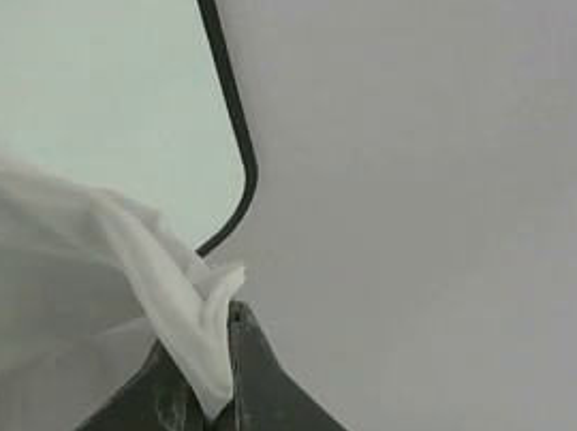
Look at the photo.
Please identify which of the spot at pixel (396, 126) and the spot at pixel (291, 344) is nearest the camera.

That would be the spot at pixel (396, 126).

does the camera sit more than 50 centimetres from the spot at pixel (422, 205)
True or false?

false

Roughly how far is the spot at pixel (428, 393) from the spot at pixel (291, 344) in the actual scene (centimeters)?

Straight line: 7.9 centimetres.

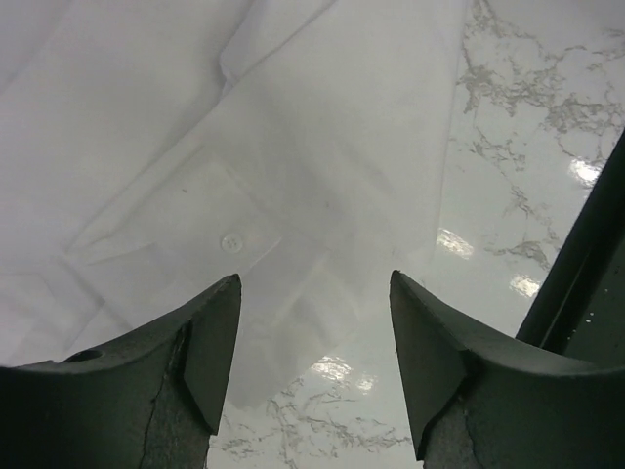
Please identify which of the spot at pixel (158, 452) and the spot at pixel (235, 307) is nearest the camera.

That would be the spot at pixel (158, 452).

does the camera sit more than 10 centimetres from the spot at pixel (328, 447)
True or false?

true

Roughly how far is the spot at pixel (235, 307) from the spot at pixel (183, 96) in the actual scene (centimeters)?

Straight line: 14.0 centimetres.

